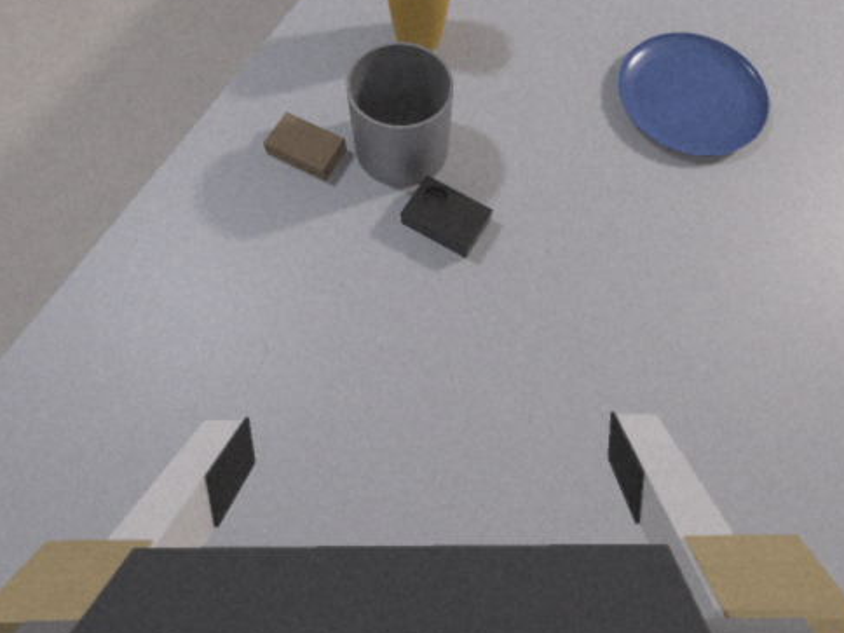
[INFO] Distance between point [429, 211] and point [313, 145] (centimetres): 11.8 centimetres
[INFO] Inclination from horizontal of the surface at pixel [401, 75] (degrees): 90°
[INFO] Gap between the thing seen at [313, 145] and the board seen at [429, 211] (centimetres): 7.7 centimetres
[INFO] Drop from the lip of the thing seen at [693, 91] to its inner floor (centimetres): 0.8 centimetres
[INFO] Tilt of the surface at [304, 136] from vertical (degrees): 90°
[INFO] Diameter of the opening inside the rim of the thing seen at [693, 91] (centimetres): 13.9 centimetres
